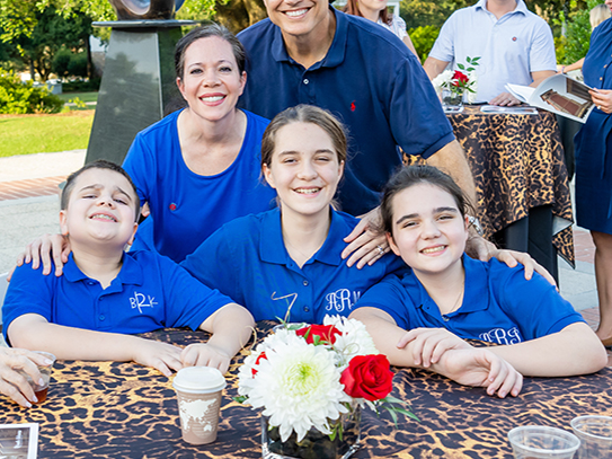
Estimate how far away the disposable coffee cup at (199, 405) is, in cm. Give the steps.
Edge pixels: (199, 366), (199, 444)
True size ≈ 16.1 cm
Apparent size = 444 - 366 = 78 px
Focal length ≈ 800 px
Depth = focal length · true size / apparent size = 800 · 16.1 / 78 = 165.1 cm
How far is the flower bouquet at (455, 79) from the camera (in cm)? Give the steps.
Edge pixels: (432, 81), (477, 81)
True size ≈ 28.0 cm
Apparent size = 477 - 432 = 45 px
Depth = focal length · true size / apparent size = 800 · 28.0 / 45 = 497.8 cm
